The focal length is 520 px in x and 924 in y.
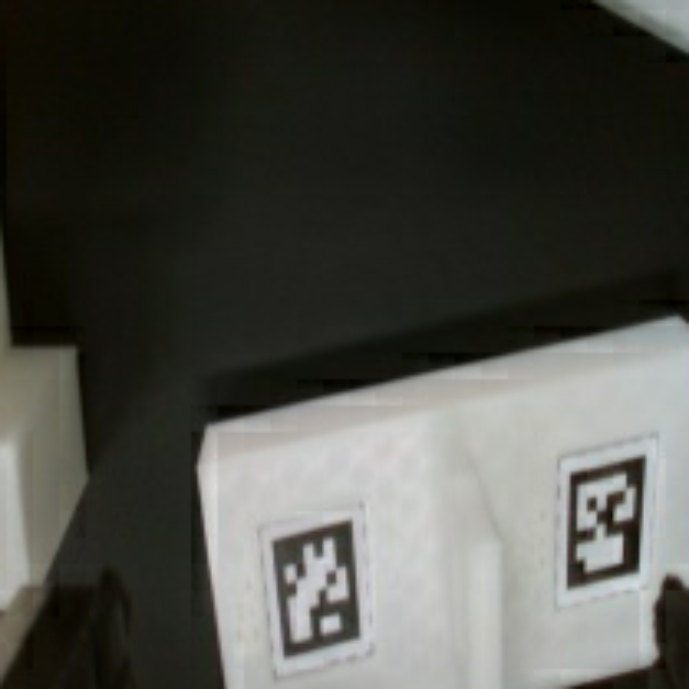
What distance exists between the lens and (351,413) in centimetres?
12.8

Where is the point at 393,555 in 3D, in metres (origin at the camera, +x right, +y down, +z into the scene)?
(0.012, 0.030, 0.131)

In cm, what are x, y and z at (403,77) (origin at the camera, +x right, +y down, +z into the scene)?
(1.4, -3.5, 12.1)

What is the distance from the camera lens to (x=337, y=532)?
129 mm

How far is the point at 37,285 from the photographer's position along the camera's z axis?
0.406 ft

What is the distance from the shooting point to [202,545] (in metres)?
0.14

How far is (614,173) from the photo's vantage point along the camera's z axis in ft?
0.42

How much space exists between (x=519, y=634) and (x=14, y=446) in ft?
0.39

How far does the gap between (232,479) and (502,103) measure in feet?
0.27

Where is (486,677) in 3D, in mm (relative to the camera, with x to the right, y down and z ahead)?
(33, 43, 120)

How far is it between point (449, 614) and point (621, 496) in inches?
1.84

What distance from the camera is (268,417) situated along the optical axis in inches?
5.22

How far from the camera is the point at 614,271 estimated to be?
134 millimetres

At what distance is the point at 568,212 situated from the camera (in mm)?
130

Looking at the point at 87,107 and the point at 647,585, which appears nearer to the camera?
the point at 87,107

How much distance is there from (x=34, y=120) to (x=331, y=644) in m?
0.10

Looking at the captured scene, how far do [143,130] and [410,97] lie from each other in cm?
6.1

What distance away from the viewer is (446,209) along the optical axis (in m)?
0.13

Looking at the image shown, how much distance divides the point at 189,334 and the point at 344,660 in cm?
6.2
